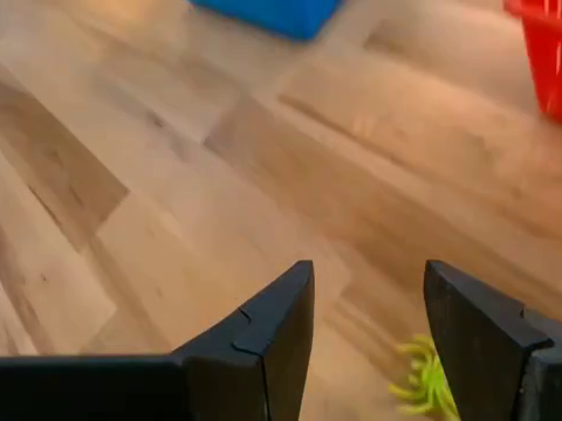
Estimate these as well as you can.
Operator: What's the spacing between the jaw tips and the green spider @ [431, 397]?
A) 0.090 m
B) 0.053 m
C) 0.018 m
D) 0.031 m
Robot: B
